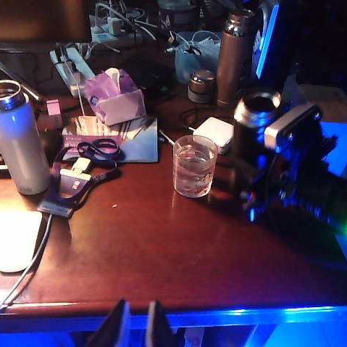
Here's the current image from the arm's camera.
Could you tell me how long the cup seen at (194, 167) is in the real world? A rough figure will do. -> Roughly 118 mm.
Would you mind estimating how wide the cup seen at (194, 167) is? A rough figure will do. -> Roughly 73 mm.
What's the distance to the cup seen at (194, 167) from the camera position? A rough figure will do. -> Roughly 562 mm.
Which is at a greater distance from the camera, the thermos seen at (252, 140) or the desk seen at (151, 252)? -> The desk.
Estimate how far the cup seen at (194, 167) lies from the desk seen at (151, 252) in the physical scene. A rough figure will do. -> Roughly 159 mm.
